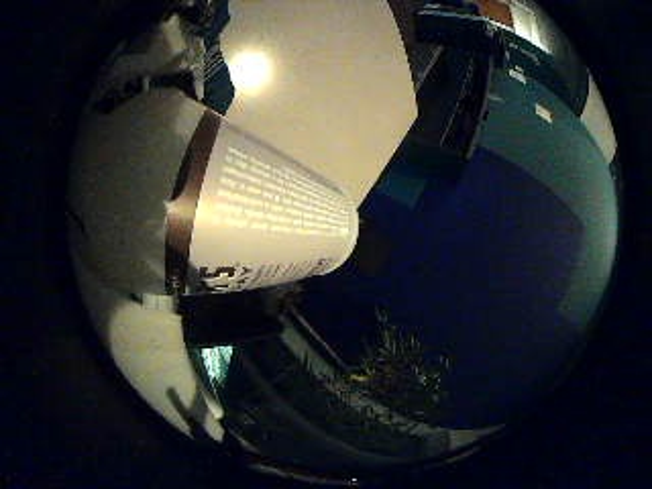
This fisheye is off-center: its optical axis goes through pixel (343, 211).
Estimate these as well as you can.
Under 0.52 meters from the camera, the surface at column 343, row 86? Yes or no?
yes
Does the surface at column 445, row 131 sit beyond the 0.43 meters mark from the camera? Yes or no?
yes
What's the z-distance of the surface at column 265, row 88 from the camera?
Roughly 0.193 meters from the viewpoint.
Estimate, in the real 3D scene, the distance from the surface at column 265, row 88 to the surface at column 475, row 241.
Just about 1.736 meters.
Give the depth of the surface at column 351, row 78 relative to the camera.
0.295 meters or so.
How far is the surface at column 406, row 164 from where the picture was taken?
Approximately 1.491 meters.
Is the surface at column 432, row 204 in excess of 2 meters from the lens? Yes or no?
no
What's the z-distance of the surface at column 475, row 241 from the camera?
Maybe 1.145 meters.
